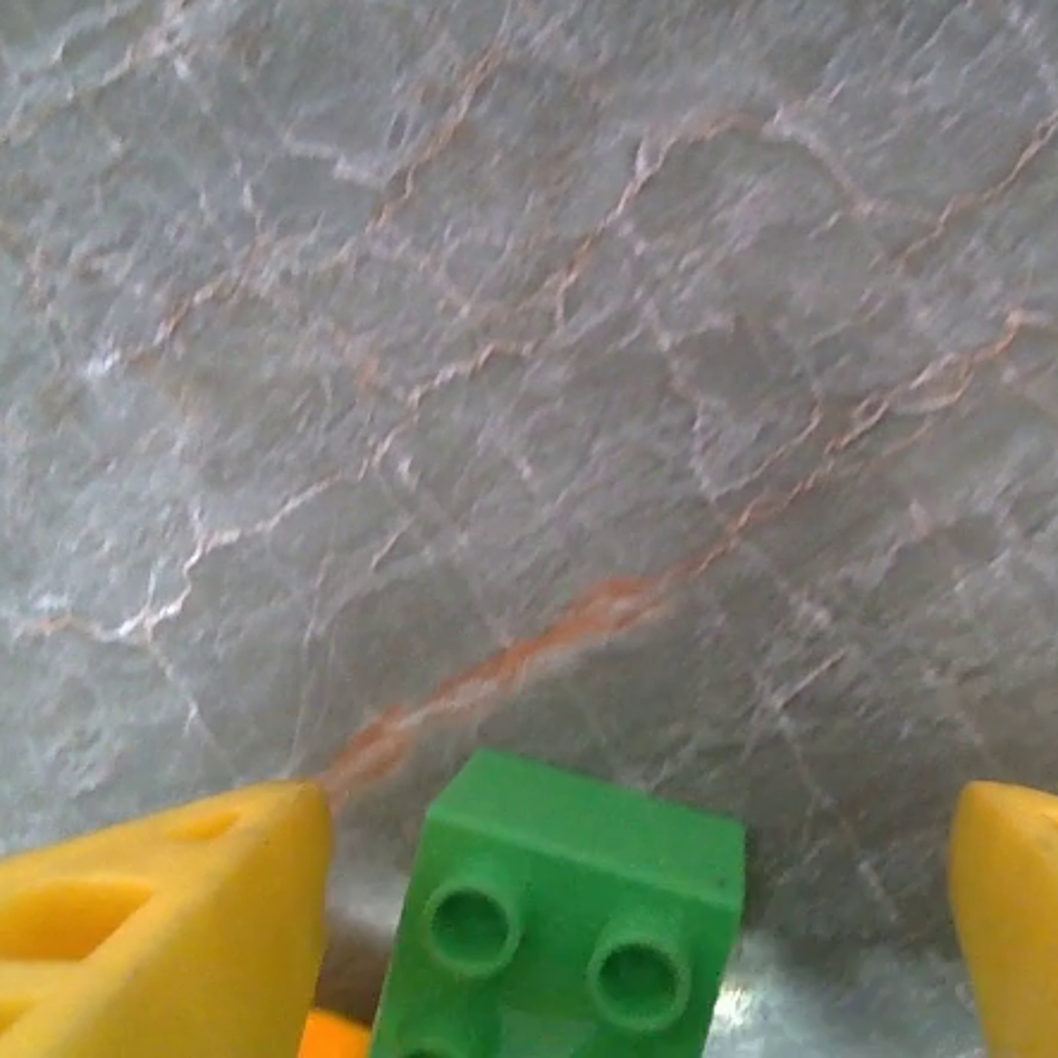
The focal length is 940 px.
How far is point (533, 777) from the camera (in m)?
0.102
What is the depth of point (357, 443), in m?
0.109
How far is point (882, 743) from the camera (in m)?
0.103
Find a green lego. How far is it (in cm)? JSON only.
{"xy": [569, 925], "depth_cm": 8.5}
